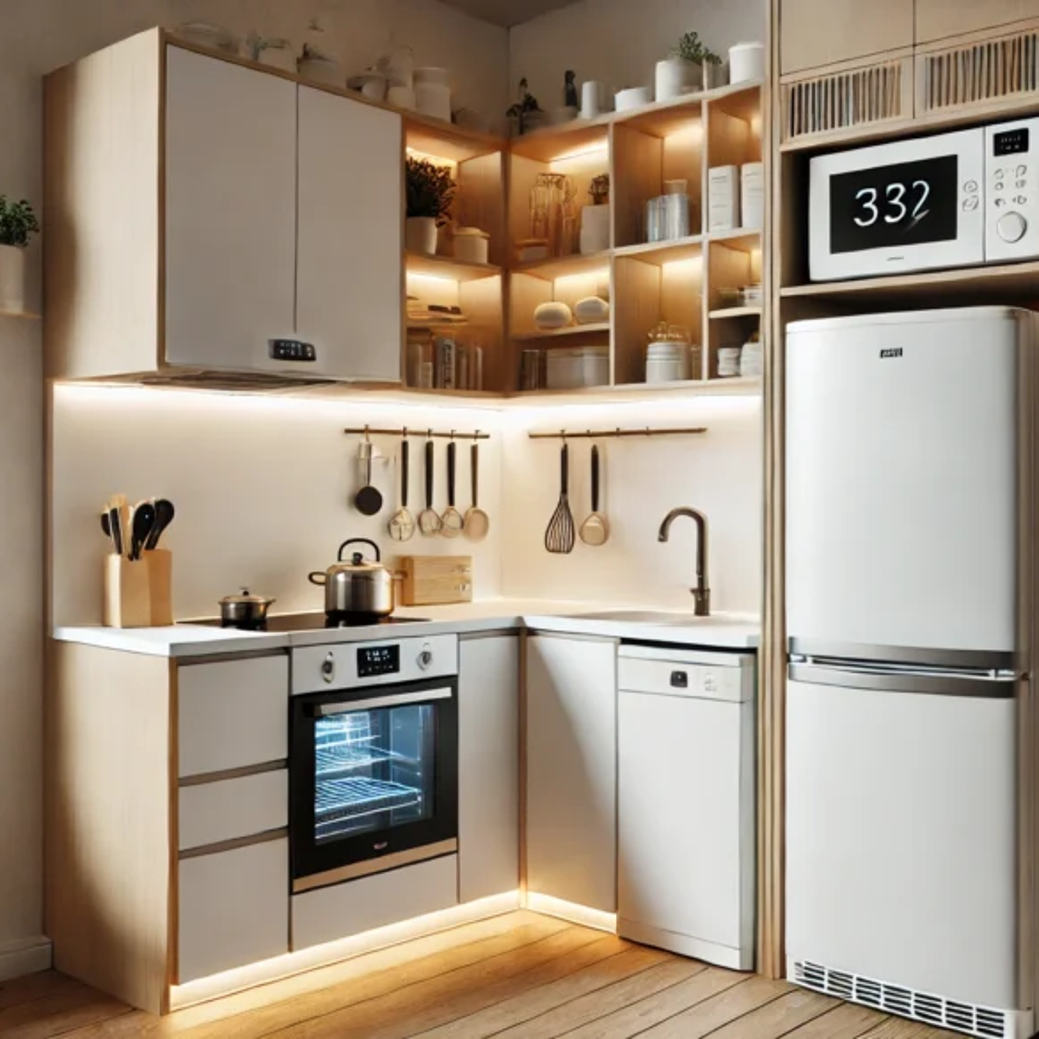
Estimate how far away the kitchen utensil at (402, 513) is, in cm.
442.6
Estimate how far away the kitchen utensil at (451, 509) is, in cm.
457.4
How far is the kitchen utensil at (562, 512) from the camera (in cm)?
455.5
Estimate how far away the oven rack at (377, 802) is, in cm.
358.0
